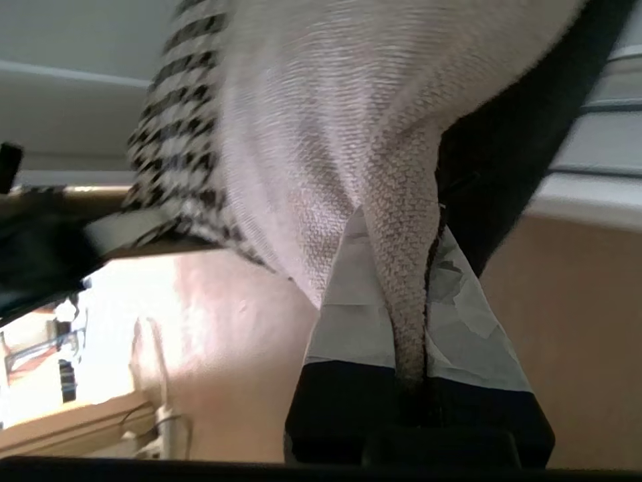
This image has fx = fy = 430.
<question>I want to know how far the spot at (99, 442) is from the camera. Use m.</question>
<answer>1.398 m</answer>
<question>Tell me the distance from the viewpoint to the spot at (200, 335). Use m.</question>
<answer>1.084 m</answer>
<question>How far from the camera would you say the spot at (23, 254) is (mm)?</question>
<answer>364 mm</answer>
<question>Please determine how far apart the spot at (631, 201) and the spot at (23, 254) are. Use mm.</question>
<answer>448 mm</answer>
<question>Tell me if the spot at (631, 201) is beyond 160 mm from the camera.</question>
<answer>yes</answer>
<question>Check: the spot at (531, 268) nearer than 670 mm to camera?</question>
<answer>yes</answer>
